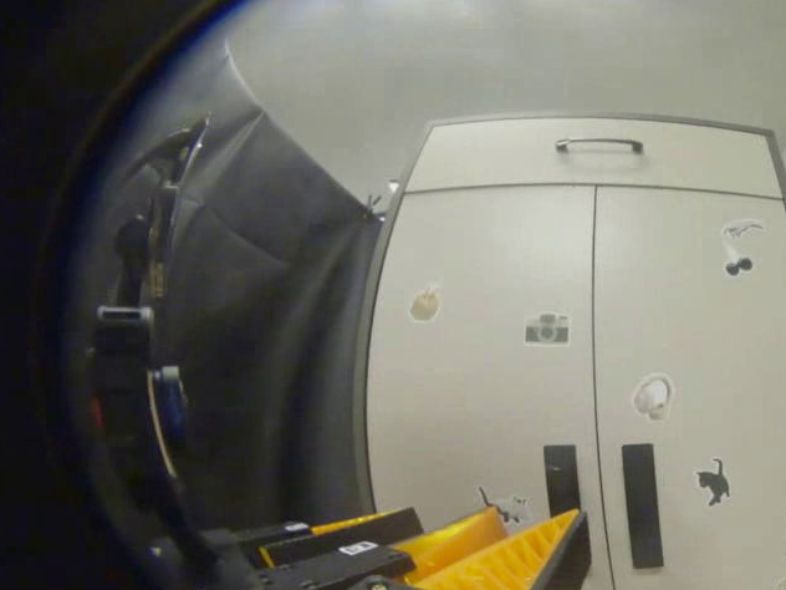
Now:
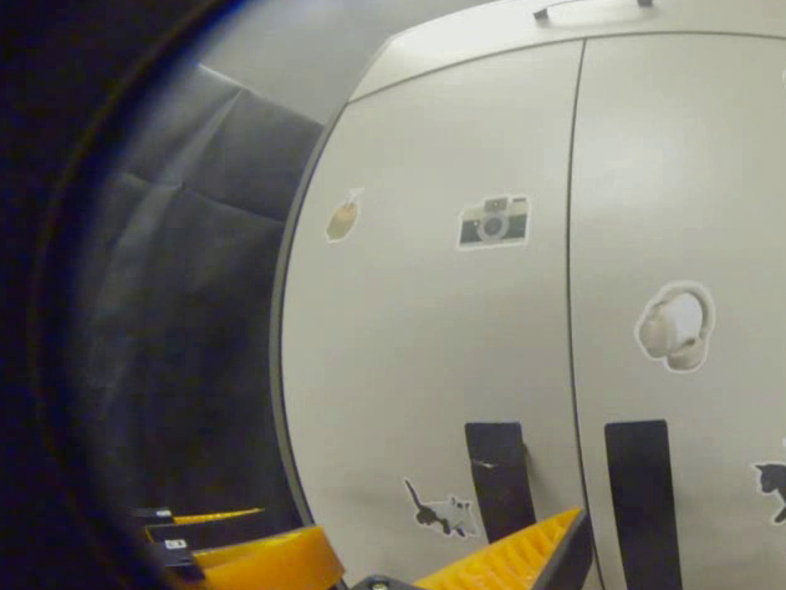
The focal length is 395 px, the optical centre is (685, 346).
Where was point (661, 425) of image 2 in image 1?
[650, 446]
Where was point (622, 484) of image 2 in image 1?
[630, 480]
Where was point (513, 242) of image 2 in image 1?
[560, 344]
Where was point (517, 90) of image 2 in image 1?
[552, 226]
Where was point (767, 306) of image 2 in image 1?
[703, 386]
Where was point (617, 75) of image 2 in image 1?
[619, 225]
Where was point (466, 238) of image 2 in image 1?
[529, 338]
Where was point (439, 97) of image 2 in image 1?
[491, 217]
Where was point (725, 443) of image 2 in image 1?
[680, 460]
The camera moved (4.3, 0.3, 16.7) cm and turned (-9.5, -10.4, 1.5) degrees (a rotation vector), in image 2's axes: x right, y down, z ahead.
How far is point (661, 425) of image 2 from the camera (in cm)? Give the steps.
In image 1: (650, 446)
Lens distortion: too large to triangulate
Depth by eye ≈ 16.6 cm
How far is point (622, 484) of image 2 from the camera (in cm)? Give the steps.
In image 1: (630, 480)
Lens distortion: too large to triangulate
Depth by eye ≈ 16.0 cm
